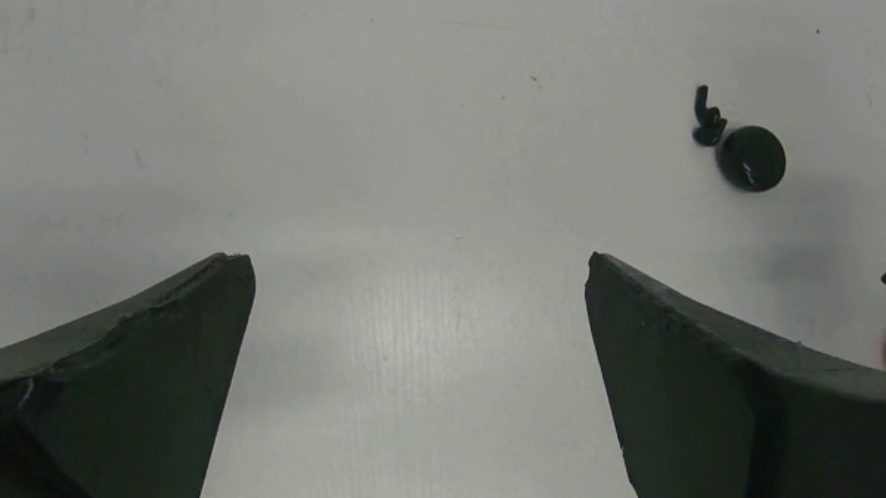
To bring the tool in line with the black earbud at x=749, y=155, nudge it right.
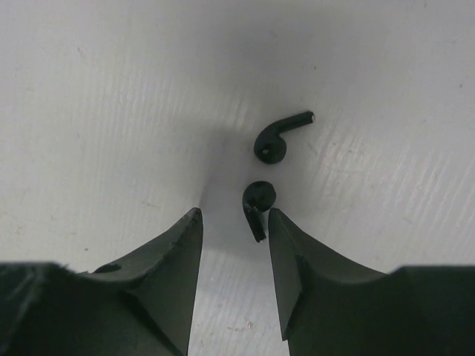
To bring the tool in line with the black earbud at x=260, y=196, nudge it right.
